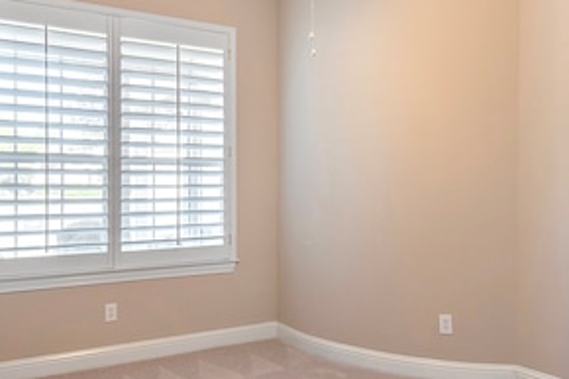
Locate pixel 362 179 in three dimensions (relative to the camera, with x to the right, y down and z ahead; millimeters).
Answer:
(532, -66, 3851)

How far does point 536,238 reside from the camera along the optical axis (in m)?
3.30

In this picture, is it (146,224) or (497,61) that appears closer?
(497,61)

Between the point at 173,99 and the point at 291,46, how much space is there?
996 mm

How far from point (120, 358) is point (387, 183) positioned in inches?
84.7

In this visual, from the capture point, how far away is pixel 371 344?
149 inches

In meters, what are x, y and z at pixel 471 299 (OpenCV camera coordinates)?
(1.16, 0.68, 3.47)

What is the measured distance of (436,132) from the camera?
3.54 m

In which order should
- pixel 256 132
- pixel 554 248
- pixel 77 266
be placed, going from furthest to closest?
pixel 256 132 > pixel 77 266 > pixel 554 248

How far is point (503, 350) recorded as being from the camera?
11.2 feet

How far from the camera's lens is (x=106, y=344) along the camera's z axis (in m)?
3.92

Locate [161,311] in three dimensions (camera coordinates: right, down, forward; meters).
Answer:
(-0.86, 0.86, 4.10)

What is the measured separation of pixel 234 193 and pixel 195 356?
1214 mm

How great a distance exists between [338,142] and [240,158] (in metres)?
0.83

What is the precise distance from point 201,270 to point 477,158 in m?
2.11

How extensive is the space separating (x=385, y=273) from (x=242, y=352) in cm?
123

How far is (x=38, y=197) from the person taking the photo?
362 cm

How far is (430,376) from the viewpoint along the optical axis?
3528 mm

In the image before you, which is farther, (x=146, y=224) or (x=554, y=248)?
(x=146, y=224)

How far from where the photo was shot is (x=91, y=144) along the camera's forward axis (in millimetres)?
3809

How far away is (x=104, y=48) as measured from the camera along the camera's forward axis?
3.86 meters

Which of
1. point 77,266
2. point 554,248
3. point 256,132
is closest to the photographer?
point 554,248
